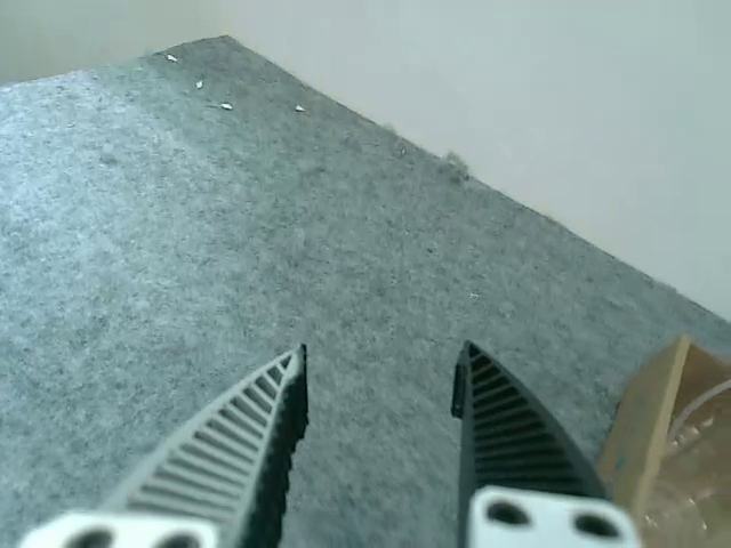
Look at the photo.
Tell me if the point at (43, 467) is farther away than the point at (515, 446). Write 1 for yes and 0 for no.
1
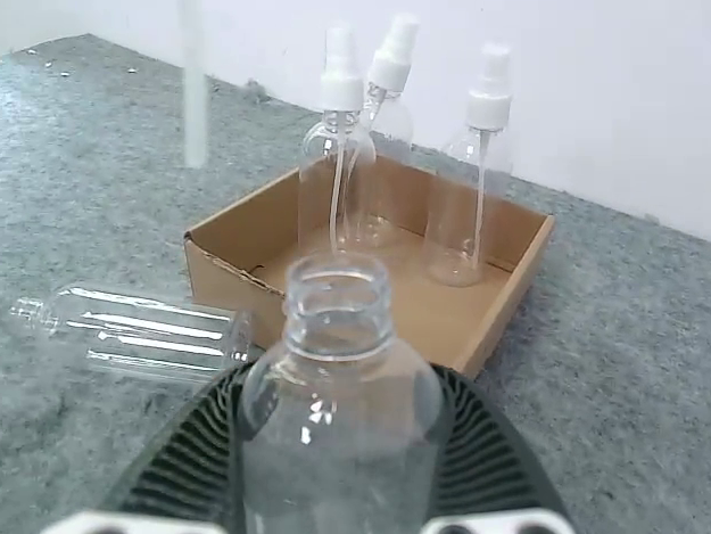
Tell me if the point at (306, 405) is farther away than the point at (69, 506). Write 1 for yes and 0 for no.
0
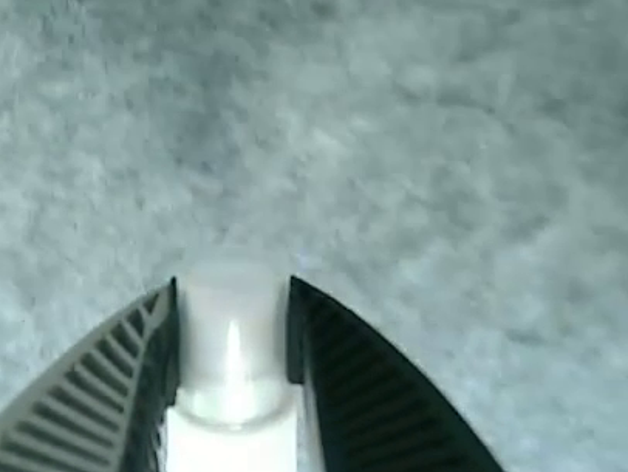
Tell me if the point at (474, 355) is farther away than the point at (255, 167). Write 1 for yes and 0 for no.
1
